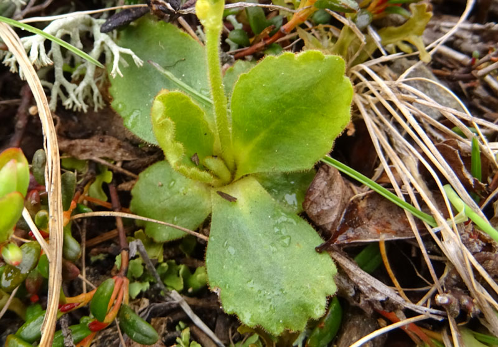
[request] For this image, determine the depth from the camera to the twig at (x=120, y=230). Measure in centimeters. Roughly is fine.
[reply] The twig at (x=120, y=230) sits about 9 cm away.
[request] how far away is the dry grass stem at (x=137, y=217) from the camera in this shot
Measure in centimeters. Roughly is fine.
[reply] It's about 9 cm away.
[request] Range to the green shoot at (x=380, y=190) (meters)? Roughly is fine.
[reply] Its depth is about 0.09 m.
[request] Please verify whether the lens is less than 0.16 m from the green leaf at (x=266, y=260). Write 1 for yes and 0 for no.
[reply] 1
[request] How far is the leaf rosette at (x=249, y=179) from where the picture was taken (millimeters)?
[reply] Roughly 94 mm from the viewpoint.
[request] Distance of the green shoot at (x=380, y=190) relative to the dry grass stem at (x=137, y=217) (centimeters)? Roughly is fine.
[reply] Roughly 4 cm.
